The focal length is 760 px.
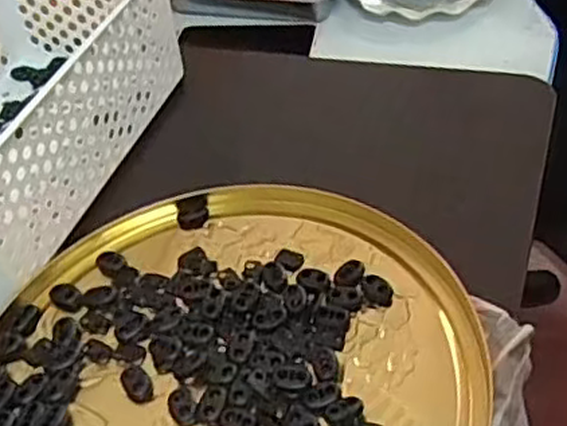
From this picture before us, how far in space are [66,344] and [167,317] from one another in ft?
0.20

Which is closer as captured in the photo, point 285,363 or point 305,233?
point 285,363

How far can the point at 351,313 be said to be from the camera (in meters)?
0.45

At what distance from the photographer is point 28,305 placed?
495 mm

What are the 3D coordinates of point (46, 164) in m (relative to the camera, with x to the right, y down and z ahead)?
(-0.152, -0.031, 0.504)

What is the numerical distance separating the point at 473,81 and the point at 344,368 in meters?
0.30

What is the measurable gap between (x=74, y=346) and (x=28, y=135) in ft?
0.43

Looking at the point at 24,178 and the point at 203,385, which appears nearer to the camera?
the point at 203,385

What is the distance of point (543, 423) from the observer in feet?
3.80

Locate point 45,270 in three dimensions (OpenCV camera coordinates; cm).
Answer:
(-15.7, 3.8, 52.0)

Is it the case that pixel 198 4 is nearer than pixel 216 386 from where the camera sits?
No

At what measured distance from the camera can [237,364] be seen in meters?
0.44

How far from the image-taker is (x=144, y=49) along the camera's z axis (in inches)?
23.14

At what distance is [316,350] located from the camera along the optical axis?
1.429 ft

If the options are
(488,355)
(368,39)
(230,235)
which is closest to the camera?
(488,355)

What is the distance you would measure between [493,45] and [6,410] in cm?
61.6

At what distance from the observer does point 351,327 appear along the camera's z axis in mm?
445

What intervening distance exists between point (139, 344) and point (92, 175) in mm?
153

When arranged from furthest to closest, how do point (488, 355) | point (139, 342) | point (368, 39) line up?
point (368, 39), point (139, 342), point (488, 355)

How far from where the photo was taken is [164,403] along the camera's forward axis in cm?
43.1

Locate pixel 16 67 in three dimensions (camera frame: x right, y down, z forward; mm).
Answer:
(-243, -133, 715)

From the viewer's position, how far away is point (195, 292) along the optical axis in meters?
0.48

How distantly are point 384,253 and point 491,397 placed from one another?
0.12 meters
